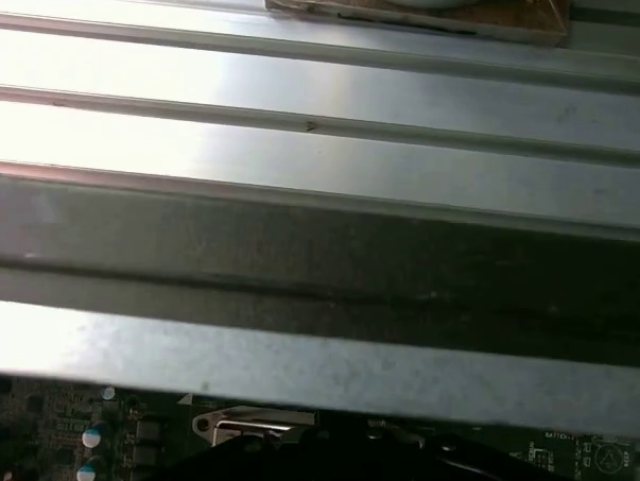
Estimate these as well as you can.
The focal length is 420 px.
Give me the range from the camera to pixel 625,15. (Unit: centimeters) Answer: Approx. 23.1 centimeters
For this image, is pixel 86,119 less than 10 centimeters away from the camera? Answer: No
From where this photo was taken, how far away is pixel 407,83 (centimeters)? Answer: Approx. 22.3 centimeters
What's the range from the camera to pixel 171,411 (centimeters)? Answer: Approx. 18.1 centimeters
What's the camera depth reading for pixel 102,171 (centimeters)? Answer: Approx. 21.4 centimeters
